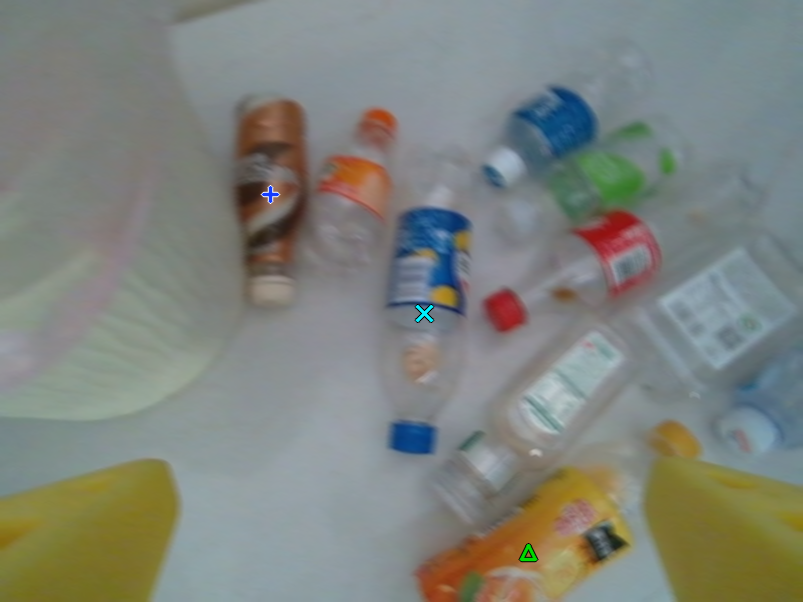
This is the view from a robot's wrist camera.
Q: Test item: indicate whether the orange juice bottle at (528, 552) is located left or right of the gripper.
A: right
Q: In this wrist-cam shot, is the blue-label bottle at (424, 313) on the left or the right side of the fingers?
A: right
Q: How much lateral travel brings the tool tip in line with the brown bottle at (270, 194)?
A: 10.3 cm left
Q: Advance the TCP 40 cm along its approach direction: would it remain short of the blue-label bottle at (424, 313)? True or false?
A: false
